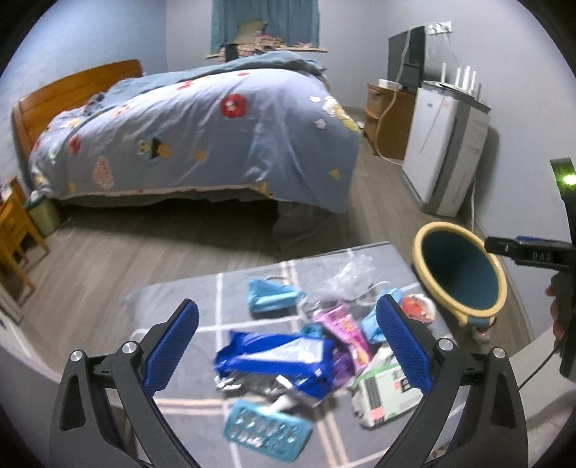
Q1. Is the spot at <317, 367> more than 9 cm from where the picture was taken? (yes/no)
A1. Yes

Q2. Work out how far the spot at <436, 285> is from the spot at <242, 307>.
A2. Roughly 32.8 cm

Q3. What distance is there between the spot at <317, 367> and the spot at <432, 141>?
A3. Roughly 100.0 cm

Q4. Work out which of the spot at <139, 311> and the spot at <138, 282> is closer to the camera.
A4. The spot at <139, 311>

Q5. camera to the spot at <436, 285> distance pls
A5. Roughly 31.3 cm

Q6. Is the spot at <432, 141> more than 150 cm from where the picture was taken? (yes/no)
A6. No

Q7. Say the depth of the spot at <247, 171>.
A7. Roughly 59.4 cm

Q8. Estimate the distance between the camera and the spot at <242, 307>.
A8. Roughly 33.5 cm

